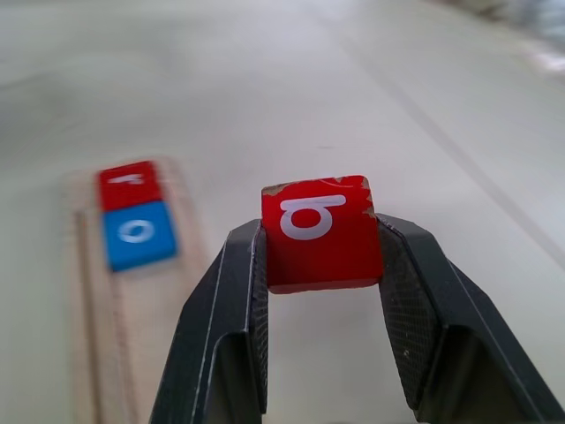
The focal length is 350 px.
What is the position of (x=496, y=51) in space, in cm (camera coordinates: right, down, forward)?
(21.5, -15.7, 33.8)

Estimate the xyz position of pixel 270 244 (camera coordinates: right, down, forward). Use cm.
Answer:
(-0.2, 0.9, 9.3)

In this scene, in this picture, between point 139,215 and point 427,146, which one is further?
point 427,146

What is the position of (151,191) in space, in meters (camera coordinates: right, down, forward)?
(-0.066, -0.011, 0.182)

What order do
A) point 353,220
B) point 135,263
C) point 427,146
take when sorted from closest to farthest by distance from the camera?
point 353,220 → point 135,263 → point 427,146

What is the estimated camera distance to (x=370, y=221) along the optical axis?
92mm

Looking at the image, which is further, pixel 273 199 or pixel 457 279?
pixel 273 199

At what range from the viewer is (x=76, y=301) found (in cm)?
15.0

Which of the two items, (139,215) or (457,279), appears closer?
(457,279)

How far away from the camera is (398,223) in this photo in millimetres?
87

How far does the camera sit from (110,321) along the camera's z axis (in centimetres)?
14.5

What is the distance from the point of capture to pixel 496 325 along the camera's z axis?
0.059 meters

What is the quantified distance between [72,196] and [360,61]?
0.819 ft

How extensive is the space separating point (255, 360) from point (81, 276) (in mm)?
128

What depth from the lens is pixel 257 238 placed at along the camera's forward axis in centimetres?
8.4

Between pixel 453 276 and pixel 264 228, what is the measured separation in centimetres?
4.8

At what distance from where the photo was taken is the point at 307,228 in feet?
0.307

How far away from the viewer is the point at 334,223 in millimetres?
93

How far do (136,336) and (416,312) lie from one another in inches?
4.66

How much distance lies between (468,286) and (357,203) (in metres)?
0.038

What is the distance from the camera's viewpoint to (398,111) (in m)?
0.257

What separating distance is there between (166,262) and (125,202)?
0.040 m

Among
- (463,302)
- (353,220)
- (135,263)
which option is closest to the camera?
(463,302)
